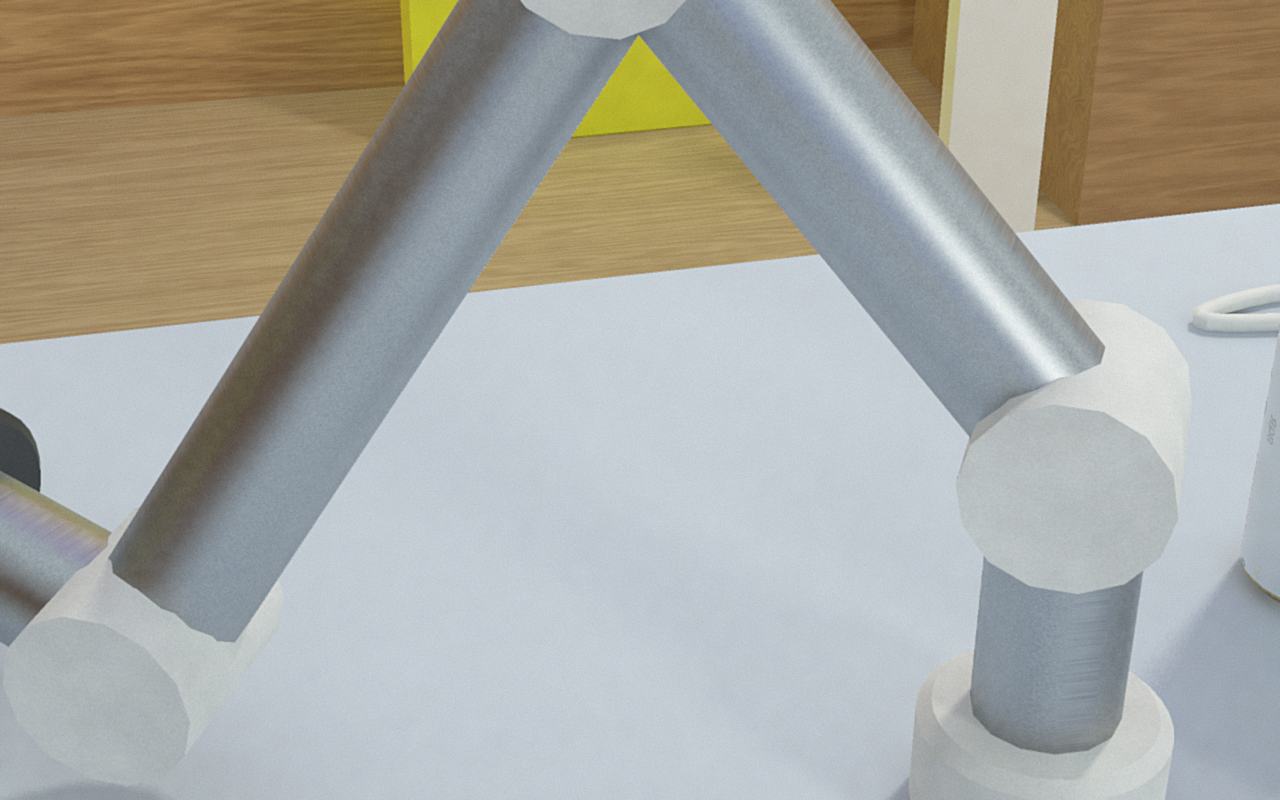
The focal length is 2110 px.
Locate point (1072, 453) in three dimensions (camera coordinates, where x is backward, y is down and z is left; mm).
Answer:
(-491, 12, -101)

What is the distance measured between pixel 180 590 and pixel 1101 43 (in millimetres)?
2181

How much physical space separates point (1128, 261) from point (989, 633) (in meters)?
0.373

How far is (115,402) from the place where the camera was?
30.36 inches

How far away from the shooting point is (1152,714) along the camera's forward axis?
0.558 meters

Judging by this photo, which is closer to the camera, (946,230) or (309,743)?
(946,230)

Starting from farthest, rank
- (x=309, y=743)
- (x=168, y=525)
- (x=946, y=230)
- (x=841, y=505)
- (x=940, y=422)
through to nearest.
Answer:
(x=940, y=422), (x=841, y=505), (x=309, y=743), (x=168, y=525), (x=946, y=230)

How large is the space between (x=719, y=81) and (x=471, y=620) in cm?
23.4

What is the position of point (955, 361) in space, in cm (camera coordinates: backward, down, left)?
(-49.7, -0.9, -7.4)

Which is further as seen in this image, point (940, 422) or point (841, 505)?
point (940, 422)

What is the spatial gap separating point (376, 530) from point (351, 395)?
194mm

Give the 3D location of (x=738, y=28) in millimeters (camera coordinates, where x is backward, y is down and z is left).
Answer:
(-473, -83, -22)

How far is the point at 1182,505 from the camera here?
71.3cm

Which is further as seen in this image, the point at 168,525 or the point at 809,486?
the point at 809,486

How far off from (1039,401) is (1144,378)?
3.2 cm

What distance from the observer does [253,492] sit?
1.695ft

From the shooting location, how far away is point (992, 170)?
2.531 meters

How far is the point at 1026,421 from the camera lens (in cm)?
49.0

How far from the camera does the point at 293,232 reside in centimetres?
264.8

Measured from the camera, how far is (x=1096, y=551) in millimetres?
501

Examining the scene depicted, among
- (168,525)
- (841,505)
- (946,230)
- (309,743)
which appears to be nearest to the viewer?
(946,230)

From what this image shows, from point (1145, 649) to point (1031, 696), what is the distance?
11.8 cm

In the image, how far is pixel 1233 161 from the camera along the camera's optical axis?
8.777 ft
